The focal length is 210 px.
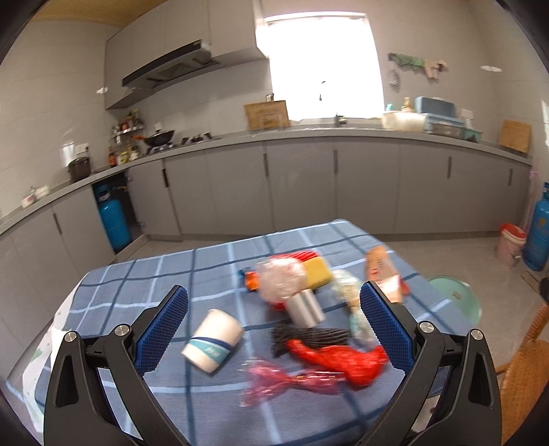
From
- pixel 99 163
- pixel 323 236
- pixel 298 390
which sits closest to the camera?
pixel 298 390

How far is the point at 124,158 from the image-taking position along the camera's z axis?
5.172ft

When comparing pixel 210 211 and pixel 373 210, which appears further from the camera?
pixel 210 211

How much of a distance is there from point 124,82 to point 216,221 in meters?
1.611

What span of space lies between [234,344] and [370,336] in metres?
0.198

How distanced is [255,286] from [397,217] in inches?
49.11

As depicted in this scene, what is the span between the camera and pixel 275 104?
4.908ft

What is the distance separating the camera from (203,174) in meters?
1.418

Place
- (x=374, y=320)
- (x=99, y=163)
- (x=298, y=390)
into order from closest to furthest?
1. (x=374, y=320)
2. (x=298, y=390)
3. (x=99, y=163)

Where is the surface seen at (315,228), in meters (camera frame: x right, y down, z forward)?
(0.131, 0.009, 0.638)

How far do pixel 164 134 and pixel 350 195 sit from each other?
1.600 meters

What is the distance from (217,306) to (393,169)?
1253 mm

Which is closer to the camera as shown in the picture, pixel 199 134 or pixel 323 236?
pixel 323 236

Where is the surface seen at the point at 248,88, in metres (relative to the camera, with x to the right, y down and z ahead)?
(-0.206, -1.205, 1.586)

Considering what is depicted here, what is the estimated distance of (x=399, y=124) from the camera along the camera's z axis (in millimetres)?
1036

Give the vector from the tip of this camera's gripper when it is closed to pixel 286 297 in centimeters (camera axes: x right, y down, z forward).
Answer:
(2.1, 7.2, 16.9)

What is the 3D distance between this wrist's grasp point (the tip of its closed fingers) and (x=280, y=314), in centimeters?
25.7

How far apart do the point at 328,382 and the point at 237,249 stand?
16.75 inches

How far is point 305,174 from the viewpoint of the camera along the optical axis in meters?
1.282

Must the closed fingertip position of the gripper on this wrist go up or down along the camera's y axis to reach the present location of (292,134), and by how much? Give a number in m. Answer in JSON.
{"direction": "up", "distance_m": 0.575}

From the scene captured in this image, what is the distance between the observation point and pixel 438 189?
1.102m

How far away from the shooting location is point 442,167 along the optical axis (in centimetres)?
103.4

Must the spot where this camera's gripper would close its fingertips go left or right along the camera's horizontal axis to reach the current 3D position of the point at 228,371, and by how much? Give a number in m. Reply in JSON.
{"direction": "left", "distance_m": 0.064}

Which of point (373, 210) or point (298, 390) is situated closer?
point (298, 390)

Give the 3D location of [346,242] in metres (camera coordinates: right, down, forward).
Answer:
(0.200, 0.045, 0.549)

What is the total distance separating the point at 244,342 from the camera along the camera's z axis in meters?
0.304

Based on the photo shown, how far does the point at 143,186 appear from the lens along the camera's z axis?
5.108ft
